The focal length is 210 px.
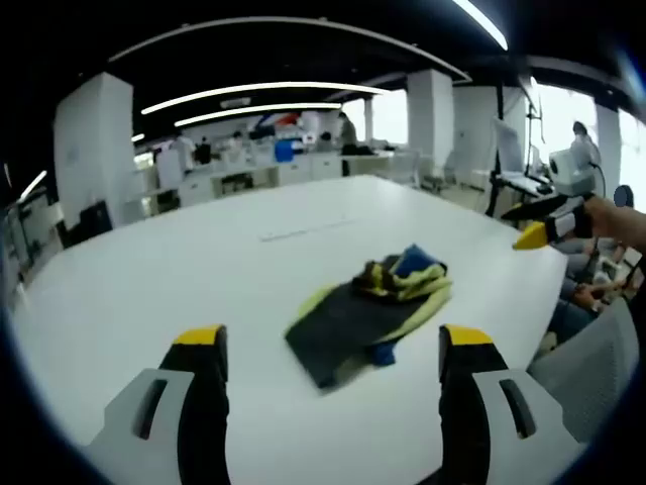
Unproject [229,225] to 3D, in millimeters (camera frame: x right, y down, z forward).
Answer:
(-334, -40, 653)

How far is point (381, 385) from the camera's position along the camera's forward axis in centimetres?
19.7

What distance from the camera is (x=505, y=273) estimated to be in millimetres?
348

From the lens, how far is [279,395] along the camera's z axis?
18.8 cm

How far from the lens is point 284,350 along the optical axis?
9.85 inches

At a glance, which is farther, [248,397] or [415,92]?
[415,92]

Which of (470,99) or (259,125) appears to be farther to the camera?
(259,125)

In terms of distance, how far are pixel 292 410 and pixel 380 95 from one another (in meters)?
6.42

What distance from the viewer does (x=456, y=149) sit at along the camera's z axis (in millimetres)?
3954

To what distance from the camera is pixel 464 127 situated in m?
3.60

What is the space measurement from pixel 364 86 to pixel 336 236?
5532mm

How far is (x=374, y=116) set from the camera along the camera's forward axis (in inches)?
208.44

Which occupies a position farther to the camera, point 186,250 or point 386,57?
point 386,57

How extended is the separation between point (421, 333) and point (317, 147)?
4484 millimetres

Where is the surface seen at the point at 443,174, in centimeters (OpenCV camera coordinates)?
(197.0, -111.3, 328.5)

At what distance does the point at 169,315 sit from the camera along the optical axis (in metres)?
0.29

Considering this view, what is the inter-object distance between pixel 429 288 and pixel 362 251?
0.19m

